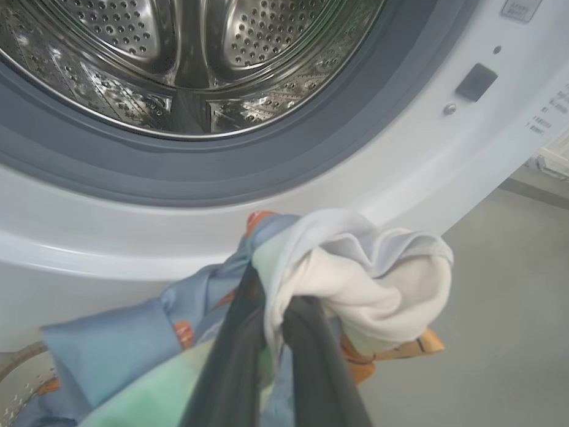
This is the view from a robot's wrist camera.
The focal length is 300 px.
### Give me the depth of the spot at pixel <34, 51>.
14.6 inches

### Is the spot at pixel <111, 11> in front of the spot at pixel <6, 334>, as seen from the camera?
no

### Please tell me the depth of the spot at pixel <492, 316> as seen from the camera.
37.8 inches

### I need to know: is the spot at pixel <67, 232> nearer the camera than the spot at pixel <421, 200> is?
yes

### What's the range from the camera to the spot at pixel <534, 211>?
60.6 inches

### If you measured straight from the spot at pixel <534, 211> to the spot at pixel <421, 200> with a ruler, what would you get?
68.2 inches

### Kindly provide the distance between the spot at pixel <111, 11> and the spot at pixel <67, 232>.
15.3 inches

